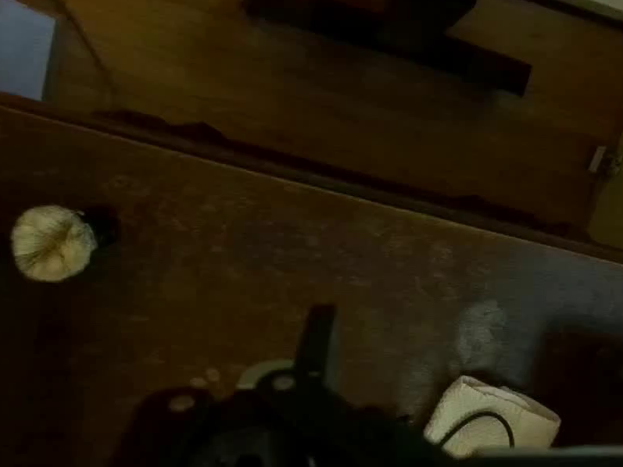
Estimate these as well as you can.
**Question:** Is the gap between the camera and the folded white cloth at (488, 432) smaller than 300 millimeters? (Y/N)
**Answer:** N

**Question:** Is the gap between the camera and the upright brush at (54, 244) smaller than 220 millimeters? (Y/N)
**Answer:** N

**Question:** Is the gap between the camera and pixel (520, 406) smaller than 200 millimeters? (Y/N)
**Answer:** N

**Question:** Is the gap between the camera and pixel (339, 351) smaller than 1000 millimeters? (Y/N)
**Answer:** Y

